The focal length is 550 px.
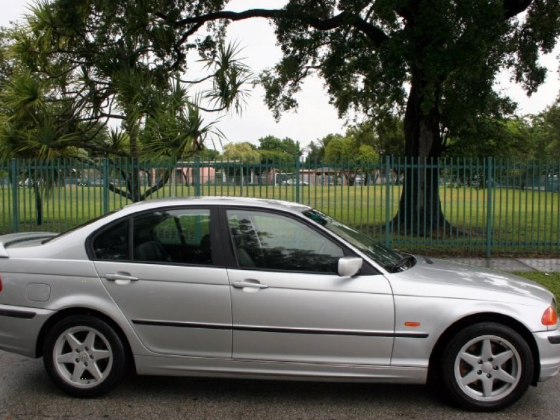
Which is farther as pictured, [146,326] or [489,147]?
[489,147]

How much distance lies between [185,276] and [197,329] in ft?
1.35

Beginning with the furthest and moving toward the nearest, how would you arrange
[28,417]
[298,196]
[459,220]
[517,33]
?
[459,220] > [517,33] > [298,196] > [28,417]

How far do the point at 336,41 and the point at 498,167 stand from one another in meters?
5.62

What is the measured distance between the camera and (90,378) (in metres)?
4.24

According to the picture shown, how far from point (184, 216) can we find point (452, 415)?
8.30 ft

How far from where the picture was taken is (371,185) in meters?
11.7

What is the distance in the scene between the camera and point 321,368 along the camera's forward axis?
158 inches

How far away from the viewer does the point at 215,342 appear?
4083 mm

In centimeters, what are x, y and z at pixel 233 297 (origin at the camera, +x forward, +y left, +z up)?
(405, 34, -65)

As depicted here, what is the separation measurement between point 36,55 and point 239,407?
9756 mm

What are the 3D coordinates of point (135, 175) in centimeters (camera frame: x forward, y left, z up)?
(1137, 300, 71)

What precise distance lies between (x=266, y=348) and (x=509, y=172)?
9079mm

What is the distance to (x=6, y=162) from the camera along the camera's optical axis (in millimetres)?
11261

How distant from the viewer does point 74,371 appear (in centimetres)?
422

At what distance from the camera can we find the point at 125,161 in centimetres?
1132

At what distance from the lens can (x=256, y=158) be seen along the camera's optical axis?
11.3 m

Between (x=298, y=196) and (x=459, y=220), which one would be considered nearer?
(x=298, y=196)

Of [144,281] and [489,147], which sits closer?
[144,281]

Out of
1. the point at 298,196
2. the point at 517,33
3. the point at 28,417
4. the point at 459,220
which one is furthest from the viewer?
the point at 459,220

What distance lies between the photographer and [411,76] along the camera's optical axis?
1544cm

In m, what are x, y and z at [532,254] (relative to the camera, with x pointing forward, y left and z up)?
(11.37, -5.25, -0.91)

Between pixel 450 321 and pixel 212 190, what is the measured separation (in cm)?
791
